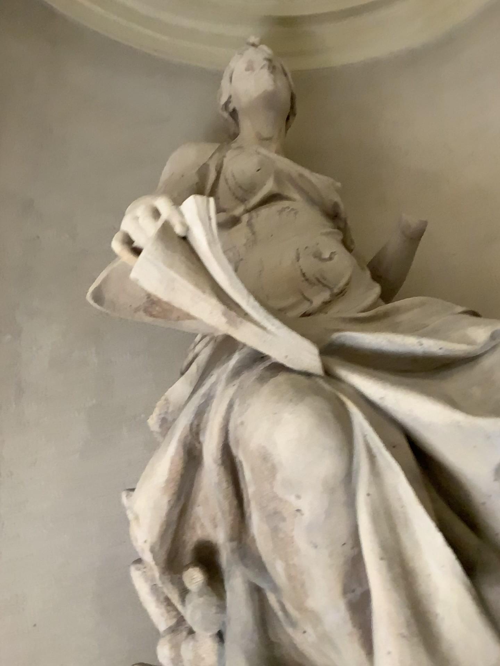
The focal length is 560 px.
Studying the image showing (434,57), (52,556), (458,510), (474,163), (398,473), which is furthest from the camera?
(434,57)

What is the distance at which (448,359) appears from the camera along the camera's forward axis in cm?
137

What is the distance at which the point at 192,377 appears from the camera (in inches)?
66.3

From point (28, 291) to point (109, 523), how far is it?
952 millimetres

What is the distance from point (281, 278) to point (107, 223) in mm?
1104

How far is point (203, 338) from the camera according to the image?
67.4 inches

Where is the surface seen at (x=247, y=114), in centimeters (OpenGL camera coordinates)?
(-2, 97, -250)

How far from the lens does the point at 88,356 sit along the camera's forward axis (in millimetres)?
2268

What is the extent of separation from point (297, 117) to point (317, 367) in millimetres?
2530

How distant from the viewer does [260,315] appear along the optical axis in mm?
1270

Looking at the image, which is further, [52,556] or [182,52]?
[182,52]

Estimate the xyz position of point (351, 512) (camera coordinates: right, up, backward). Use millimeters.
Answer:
(212, -383, -1174)

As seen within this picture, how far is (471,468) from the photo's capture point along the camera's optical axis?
123 centimetres

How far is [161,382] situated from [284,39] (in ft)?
8.40

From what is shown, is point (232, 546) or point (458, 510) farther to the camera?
point (232, 546)

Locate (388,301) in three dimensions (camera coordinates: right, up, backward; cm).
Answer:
(50, 11, -205)

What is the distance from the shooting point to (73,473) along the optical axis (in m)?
2.03

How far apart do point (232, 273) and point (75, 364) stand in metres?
1.21

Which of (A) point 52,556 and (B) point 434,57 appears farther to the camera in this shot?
(B) point 434,57

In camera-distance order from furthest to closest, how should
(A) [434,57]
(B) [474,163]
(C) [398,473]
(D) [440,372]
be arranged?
(A) [434,57]
(B) [474,163]
(D) [440,372]
(C) [398,473]

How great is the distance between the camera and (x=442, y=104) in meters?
3.22

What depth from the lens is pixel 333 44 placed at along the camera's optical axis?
11.9ft

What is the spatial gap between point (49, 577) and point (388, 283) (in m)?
1.63
